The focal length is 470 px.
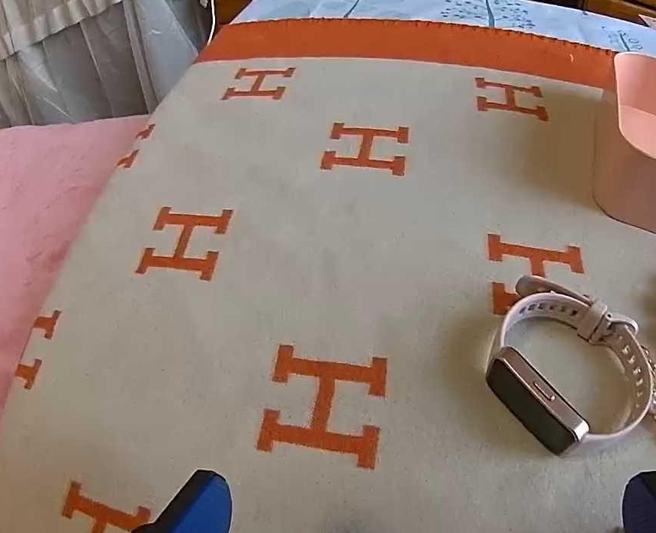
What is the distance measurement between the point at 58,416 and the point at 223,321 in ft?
0.313

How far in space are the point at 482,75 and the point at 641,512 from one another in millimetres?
298

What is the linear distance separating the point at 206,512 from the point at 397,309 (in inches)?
4.82

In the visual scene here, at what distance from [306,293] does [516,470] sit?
0.375 feet

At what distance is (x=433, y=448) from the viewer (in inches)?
6.21

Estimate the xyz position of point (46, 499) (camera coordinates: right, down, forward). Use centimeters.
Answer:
(-13.4, 9.5, 16.6)

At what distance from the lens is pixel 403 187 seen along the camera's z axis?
0.785 ft

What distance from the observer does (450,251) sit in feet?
0.690

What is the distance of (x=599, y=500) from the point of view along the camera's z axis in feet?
0.438

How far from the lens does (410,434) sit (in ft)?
0.534

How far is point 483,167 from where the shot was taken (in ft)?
0.797

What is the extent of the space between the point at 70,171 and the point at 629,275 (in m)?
0.599

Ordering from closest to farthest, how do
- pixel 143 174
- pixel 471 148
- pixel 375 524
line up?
pixel 375 524
pixel 471 148
pixel 143 174

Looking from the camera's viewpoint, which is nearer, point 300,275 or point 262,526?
point 262,526

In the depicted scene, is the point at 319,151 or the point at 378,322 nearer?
the point at 378,322

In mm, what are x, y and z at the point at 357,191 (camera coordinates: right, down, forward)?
(14, -39, 241)

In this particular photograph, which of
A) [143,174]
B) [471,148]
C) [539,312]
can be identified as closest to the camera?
[539,312]

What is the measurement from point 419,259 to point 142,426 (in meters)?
0.142

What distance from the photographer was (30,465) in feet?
0.578

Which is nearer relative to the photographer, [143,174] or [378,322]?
[378,322]

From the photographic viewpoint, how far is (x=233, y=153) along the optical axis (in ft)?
0.906

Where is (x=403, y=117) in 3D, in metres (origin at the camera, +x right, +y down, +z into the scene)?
(0.043, -0.093, 0.277)

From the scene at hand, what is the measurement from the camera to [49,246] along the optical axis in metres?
0.456
